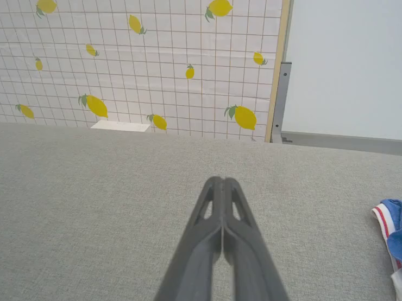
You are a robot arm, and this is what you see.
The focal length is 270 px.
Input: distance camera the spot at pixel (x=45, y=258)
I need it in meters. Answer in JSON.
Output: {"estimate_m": 0.257}
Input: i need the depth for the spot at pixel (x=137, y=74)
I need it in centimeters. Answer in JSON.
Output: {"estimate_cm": 91.6}
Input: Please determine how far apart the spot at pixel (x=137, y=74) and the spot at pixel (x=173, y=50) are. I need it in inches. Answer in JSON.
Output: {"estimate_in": 6.0}
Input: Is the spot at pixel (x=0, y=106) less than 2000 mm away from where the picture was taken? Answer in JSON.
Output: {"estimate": true}
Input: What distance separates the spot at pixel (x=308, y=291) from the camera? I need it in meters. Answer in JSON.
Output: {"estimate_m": 0.228}
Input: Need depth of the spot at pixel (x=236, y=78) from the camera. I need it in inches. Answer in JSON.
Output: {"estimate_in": 33.6}
